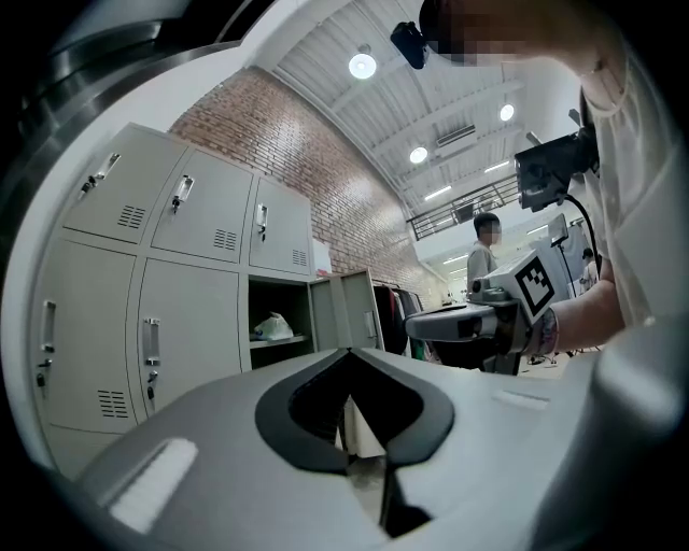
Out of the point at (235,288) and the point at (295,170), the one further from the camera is the point at (295,170).
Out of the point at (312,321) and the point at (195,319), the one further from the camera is the point at (312,321).
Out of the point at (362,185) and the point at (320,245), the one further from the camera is the point at (362,185).
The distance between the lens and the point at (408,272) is 343 centimeters.
